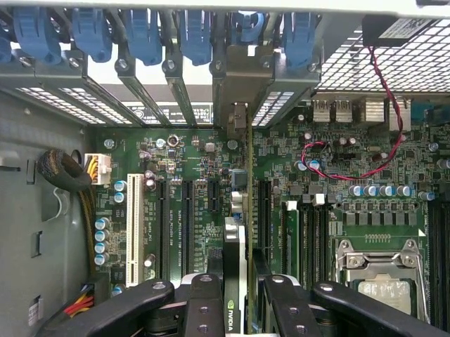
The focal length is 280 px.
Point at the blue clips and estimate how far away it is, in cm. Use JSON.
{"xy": [140, 31], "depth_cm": 10.2}
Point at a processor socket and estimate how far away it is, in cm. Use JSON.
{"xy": [380, 273], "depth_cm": 22.1}
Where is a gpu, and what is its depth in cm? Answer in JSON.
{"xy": [237, 246], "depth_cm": 14.4}
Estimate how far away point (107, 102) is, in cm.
15.6
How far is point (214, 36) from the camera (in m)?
0.113
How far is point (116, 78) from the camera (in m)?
0.126
